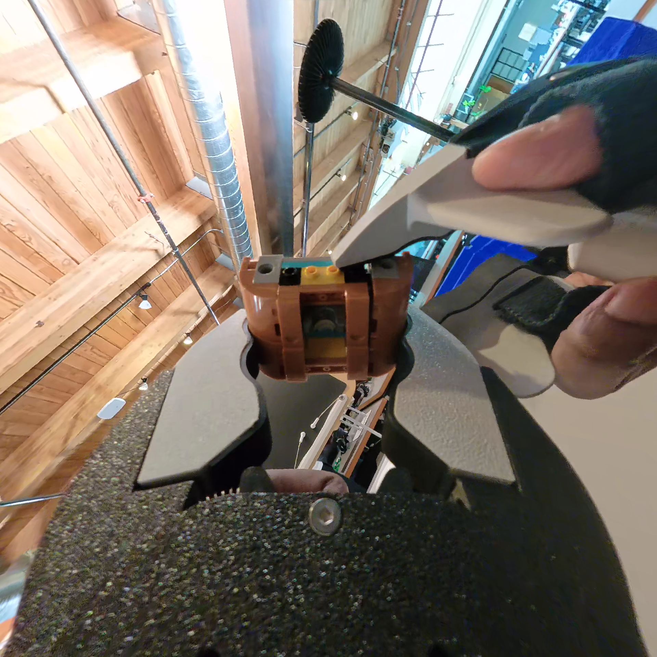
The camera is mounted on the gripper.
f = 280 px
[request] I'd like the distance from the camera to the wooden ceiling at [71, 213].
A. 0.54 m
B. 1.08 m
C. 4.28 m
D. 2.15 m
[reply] D. 2.15 m
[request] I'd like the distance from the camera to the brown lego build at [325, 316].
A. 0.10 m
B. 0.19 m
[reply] A. 0.10 m
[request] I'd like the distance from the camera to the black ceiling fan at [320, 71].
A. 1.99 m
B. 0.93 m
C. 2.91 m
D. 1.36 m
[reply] D. 1.36 m
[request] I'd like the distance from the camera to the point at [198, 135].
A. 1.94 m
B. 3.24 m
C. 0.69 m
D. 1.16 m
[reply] A. 1.94 m
